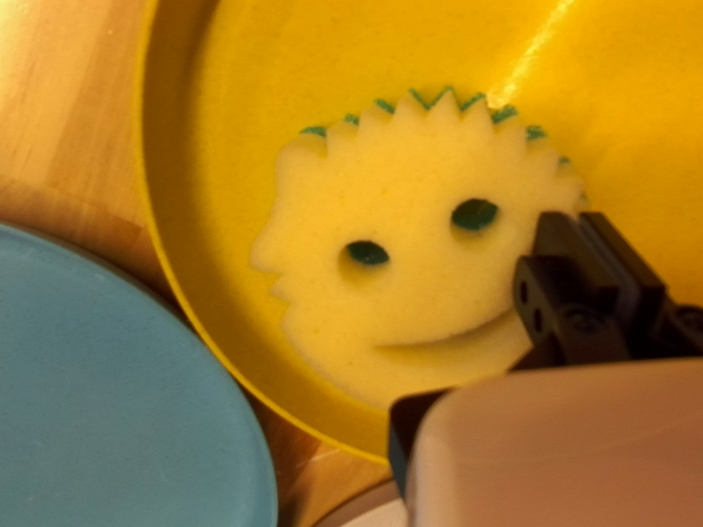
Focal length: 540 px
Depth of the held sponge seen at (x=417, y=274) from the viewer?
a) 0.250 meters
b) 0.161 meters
b)
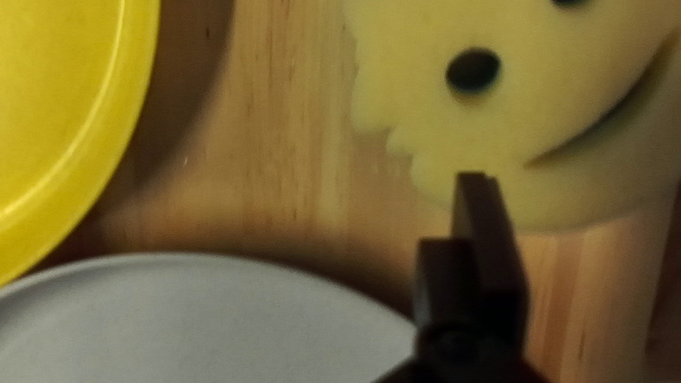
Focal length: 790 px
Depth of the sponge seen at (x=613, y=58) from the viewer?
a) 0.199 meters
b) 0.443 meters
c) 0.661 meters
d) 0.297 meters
a)
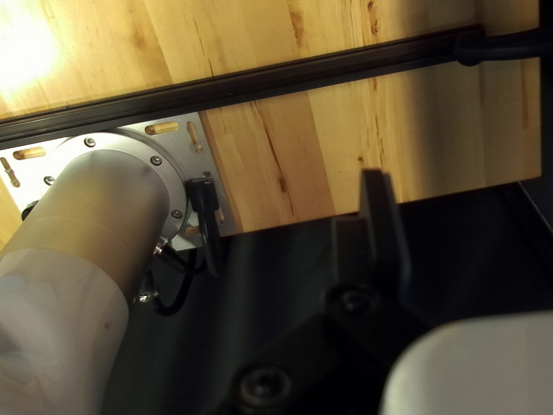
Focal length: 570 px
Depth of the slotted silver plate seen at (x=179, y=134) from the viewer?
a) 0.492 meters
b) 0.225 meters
a)
